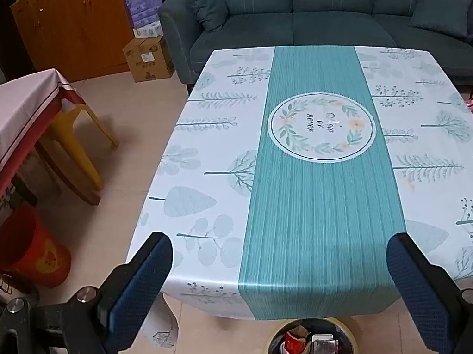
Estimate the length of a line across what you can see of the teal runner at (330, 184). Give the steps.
Physical size ≈ 22.5 cm
Edge pixels: (254, 178), (398, 191)
Apparent size = √((398 − 254)² + (191 − 178)²) = 145 px
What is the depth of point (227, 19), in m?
1.68
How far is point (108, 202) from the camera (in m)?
1.24
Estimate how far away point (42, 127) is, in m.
0.71
